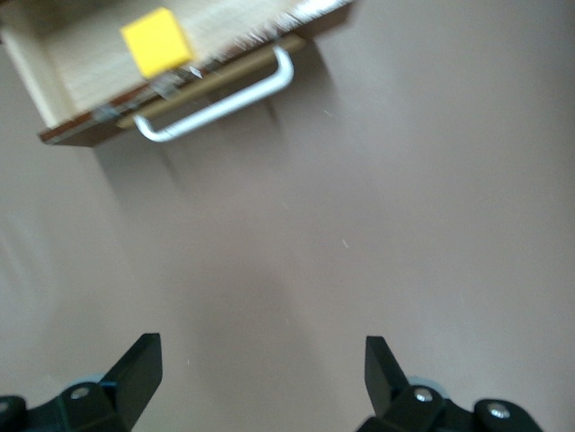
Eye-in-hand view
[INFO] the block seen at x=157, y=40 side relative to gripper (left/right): Left
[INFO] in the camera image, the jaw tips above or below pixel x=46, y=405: Above
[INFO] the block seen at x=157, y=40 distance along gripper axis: 0.191 metres
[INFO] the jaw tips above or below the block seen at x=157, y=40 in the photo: Below
